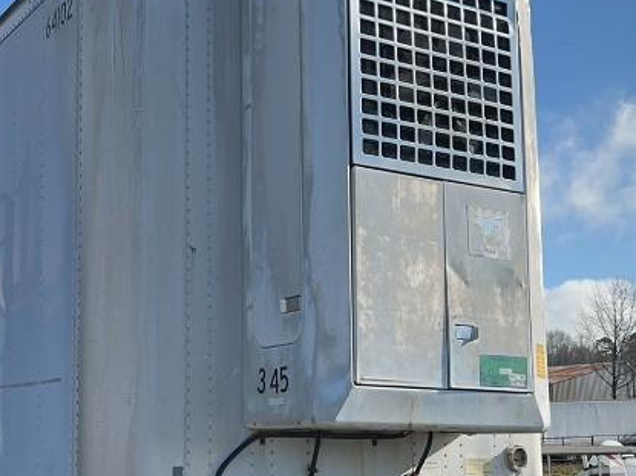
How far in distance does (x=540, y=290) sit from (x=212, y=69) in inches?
68.4

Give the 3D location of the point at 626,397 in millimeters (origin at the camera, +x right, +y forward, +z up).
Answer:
(17364, 63715, -9124)

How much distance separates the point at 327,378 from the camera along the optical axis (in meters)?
4.12

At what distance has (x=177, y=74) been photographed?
4.54 m

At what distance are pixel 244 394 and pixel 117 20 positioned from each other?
1637 mm

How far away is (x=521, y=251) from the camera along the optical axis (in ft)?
15.8

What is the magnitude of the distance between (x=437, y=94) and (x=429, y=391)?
126 centimetres

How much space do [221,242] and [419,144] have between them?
0.91 meters

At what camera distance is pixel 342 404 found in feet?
13.4

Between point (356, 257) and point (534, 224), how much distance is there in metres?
1.07

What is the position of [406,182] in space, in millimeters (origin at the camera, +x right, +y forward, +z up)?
(351, 4453, 220)

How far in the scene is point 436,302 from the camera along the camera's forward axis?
442 cm

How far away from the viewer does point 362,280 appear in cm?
422

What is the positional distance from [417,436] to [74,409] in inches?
60.6

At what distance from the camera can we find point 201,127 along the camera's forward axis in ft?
15.0

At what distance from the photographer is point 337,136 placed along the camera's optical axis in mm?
4301

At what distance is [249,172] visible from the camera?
4.58 meters

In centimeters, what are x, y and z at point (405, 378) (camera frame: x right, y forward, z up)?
(34, 429, -55)
